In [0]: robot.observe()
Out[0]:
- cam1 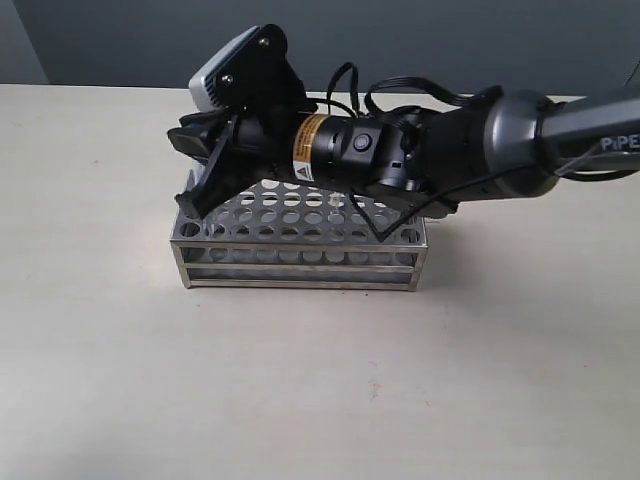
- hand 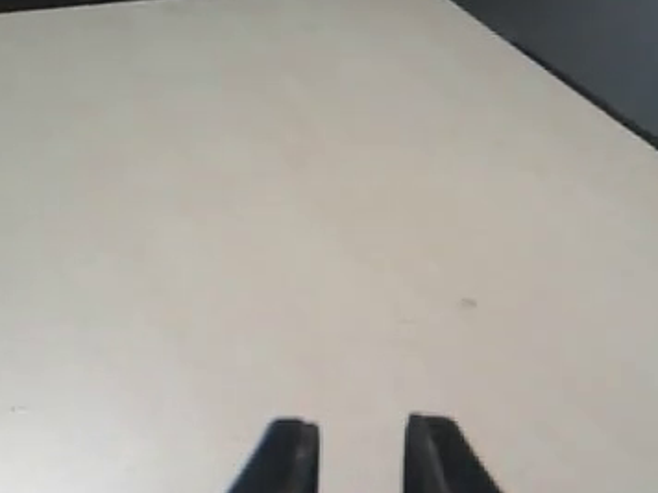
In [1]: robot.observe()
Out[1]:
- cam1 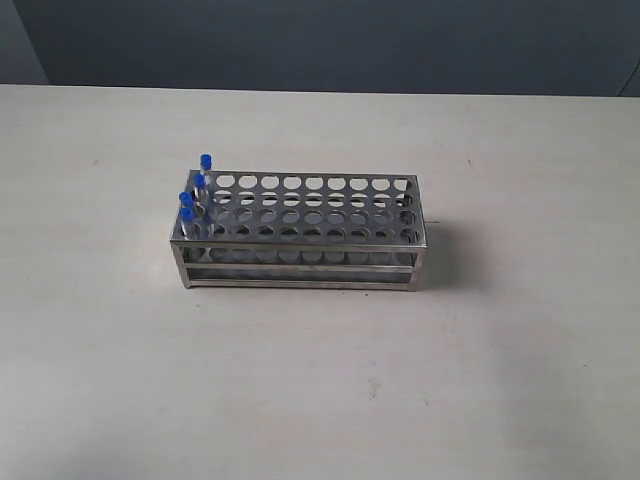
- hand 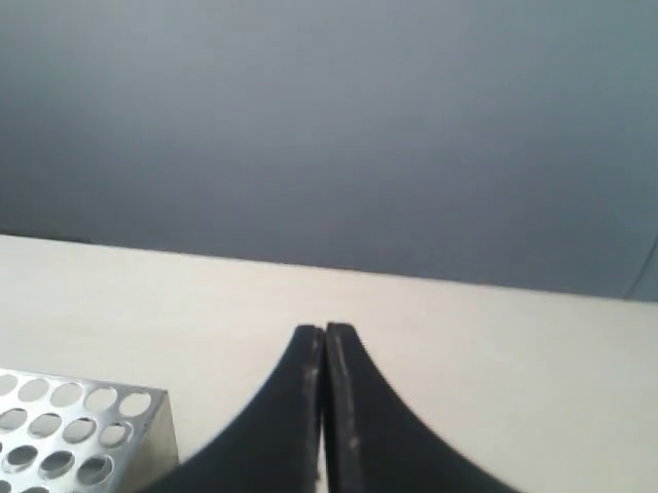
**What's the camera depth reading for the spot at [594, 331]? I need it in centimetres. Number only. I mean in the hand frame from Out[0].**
42.6

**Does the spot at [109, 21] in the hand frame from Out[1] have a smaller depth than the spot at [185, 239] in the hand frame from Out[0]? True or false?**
false

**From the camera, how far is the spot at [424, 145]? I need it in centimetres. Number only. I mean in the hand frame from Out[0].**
55.7

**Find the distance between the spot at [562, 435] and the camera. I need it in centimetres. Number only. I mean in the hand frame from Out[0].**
37.3

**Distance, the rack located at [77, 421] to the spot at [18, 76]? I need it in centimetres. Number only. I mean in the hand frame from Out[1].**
81.3

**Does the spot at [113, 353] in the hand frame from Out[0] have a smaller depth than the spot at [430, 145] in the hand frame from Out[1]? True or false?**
true

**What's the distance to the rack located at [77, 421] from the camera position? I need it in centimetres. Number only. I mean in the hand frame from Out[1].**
35.1

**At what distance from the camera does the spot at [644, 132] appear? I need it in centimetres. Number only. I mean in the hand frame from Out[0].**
100.1

